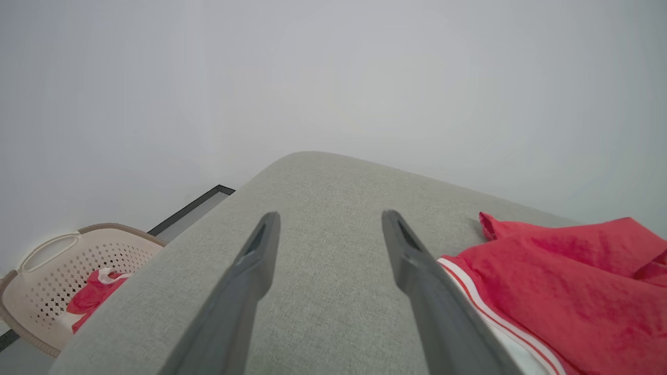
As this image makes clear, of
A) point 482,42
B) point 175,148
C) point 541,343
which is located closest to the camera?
point 541,343

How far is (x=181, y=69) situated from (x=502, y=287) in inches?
31.21

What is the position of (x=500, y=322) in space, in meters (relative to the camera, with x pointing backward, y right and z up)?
(-0.215, 0.146, -0.122)

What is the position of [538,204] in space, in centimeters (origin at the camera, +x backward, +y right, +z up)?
(-58.1, 48.0, -5.5)

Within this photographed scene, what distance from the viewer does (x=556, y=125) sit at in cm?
50.0

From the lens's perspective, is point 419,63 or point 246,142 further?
point 246,142

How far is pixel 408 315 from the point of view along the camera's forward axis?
0.759 feet

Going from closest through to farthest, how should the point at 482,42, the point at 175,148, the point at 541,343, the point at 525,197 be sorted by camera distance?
the point at 541,343, the point at 482,42, the point at 525,197, the point at 175,148

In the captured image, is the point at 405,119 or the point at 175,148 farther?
the point at 175,148

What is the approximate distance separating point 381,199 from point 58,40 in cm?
60.9

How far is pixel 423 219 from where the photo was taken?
1.144ft

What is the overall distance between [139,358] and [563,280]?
0.350 m

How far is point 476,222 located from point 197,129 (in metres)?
0.770

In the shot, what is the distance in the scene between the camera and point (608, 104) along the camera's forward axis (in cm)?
45.8

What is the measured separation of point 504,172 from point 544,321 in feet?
1.486

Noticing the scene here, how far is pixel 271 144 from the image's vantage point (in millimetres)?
761

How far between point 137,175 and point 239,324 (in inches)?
29.46

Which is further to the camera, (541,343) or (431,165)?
(431,165)

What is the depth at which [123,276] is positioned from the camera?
1.937 ft

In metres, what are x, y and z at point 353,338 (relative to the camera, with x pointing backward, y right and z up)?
(-0.215, 0.018, -0.134)

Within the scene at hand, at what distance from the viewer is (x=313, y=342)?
0.691 ft

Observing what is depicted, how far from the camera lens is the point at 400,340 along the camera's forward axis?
0.707 feet

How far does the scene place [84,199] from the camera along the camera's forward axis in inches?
20.99
